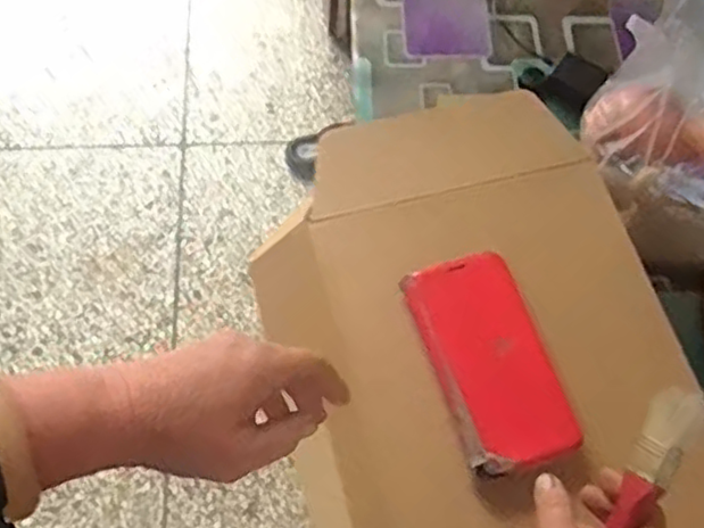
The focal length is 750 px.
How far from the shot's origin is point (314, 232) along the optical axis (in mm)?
629

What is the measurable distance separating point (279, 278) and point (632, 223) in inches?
13.10

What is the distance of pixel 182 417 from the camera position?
0.371 m

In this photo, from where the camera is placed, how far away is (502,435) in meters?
0.556

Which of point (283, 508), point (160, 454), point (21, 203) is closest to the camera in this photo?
point (160, 454)

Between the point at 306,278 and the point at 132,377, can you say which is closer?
the point at 132,377

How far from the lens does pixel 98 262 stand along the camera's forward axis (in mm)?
1553

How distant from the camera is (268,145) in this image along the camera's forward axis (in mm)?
1703

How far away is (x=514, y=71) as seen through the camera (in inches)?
32.50

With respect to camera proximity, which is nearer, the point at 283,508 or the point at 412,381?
the point at 412,381

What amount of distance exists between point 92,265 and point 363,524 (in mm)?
1143

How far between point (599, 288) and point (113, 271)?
117.8 cm

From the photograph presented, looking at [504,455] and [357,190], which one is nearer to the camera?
[504,455]

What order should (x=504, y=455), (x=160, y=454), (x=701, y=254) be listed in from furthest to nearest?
(x=701, y=254), (x=504, y=455), (x=160, y=454)

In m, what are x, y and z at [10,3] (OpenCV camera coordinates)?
(-0.929, -0.707, 2.016)

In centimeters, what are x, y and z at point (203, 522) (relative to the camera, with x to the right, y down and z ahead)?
(-26.9, 46.6, 134.4)

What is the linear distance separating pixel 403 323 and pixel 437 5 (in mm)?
451

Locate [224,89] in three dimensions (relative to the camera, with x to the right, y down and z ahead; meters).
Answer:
(-0.300, -0.411, 1.757)

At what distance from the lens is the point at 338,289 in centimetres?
61.1

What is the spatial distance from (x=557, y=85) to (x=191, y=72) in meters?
1.165

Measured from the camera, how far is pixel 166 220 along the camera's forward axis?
159.8cm

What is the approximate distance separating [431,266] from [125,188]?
1.170 metres

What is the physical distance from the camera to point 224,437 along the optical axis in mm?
382
